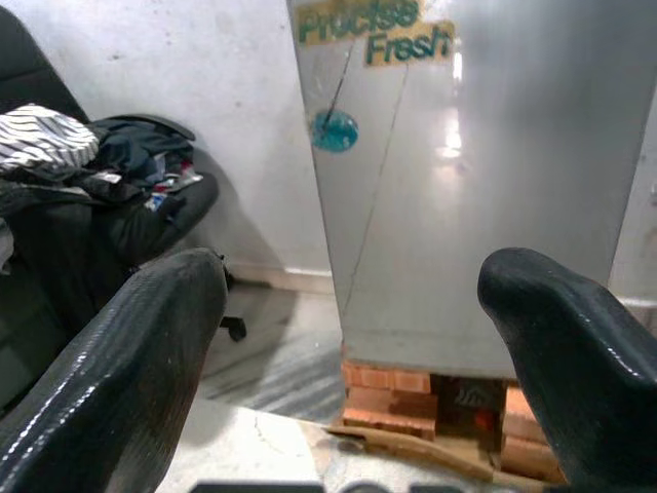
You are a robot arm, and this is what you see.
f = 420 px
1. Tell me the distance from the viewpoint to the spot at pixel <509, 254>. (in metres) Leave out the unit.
0.098
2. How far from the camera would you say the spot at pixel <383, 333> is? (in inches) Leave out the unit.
31.3
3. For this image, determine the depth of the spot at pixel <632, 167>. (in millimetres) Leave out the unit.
534
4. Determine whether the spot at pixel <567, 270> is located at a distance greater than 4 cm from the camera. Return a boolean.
true
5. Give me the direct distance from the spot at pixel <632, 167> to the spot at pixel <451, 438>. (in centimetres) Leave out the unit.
64.7
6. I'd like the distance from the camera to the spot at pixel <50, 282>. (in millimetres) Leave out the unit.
893
